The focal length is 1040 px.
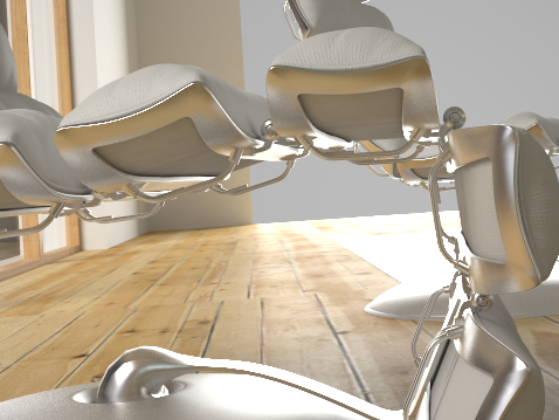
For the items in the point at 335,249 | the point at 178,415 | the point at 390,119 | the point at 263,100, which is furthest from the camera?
the point at 335,249

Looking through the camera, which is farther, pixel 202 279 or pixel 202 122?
pixel 202 279

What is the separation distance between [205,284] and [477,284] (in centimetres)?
220

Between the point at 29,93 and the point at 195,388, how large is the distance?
11.5 ft

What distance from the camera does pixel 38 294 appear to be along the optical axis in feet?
10.1

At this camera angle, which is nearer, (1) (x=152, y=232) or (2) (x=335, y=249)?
(2) (x=335, y=249)

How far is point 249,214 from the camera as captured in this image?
7536 millimetres

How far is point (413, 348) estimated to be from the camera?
3.99 ft

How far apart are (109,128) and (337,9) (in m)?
1.31

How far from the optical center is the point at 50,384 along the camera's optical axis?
61.3 inches

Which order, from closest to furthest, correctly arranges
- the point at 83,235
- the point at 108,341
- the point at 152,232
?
the point at 108,341
the point at 83,235
the point at 152,232

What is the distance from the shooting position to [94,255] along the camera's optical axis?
4.88m

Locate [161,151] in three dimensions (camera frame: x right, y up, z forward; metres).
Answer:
(-0.09, 0.05, 0.84)

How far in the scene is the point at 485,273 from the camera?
79 centimetres

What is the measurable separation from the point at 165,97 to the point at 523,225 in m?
0.28

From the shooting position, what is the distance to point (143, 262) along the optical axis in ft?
13.6

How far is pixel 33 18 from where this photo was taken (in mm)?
4617

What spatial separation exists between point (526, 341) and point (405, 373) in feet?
0.93

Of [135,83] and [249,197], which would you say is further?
[249,197]

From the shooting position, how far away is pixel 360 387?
4.40 feet

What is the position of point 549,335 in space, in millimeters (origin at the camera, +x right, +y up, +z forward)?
(430, -201, 1635)

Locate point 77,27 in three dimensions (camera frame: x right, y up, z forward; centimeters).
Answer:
(-102, 93, 539)

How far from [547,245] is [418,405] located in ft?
1.03
